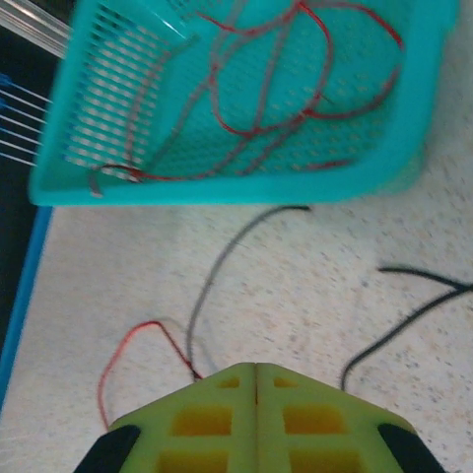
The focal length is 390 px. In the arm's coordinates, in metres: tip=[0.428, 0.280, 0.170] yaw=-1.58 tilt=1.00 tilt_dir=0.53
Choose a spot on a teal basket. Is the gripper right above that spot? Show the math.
Teal basket: pixel (231, 182)
Spot straight below the gripper: (435, 381)
Error right in the picture ≈ -0.046 m
Error up in the picture ≈ 0.088 m
Picture right, in the arm's axes = (cos(yaw), sin(yaw)) = (cos(-1.58), sin(-1.58)) = (-0.009, -1.000)
Picture up, in the arm's axes = (-sin(yaw), cos(yaw)) = (1.000, -0.009)
Move = error right × picture right + error up × picture up = -0.046 × (-0.009, -1.000) + 0.088 × (1.000, -0.009) = (0.088, 0.045) m
New position = tip + move = (0.428, 0.280) + (0.088, 0.045) = (0.516, 0.325) m
Distance to move = √(0.088² + 0.045²) = 0.099 m
Lined up (within 0.02 m)? 0.099 ≥ 0.02, so no
